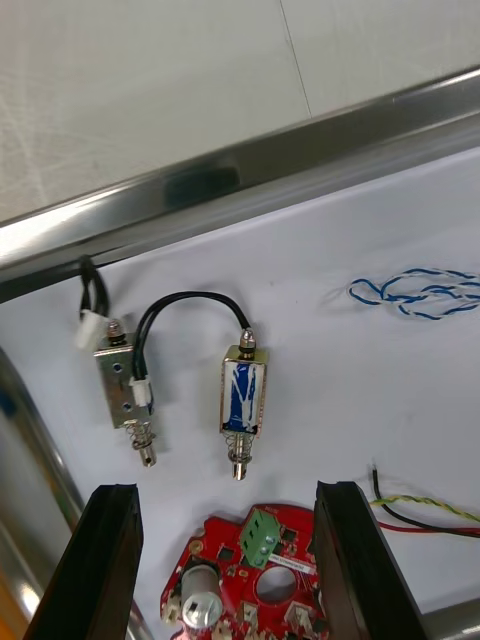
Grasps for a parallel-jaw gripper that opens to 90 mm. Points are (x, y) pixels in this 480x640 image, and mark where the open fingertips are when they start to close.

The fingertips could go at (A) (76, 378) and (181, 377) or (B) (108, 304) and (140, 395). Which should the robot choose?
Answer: A

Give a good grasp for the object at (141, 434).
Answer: [[82, 394], [182, 393]]

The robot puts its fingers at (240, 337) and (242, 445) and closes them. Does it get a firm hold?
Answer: No

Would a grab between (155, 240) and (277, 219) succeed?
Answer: No

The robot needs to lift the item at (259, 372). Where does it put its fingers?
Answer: [[188, 397], [299, 377]]

